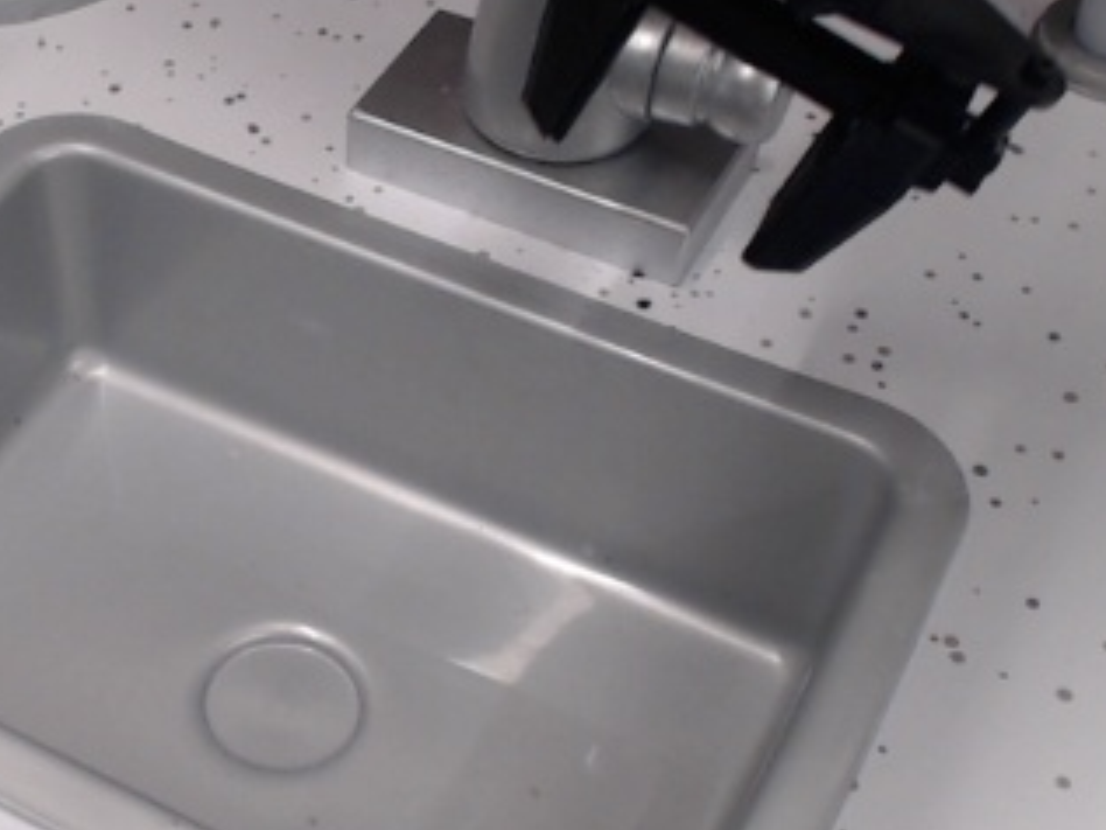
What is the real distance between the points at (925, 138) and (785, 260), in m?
0.045
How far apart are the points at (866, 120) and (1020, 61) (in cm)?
2.9
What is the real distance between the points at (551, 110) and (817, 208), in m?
0.057
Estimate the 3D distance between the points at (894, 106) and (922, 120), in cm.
0.7
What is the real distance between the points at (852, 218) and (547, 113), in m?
0.065
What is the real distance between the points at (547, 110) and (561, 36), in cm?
2.0
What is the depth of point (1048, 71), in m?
0.397
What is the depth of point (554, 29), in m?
0.422
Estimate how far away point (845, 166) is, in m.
0.412
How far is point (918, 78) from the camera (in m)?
0.404
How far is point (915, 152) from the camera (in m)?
0.403
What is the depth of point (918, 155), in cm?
40.3
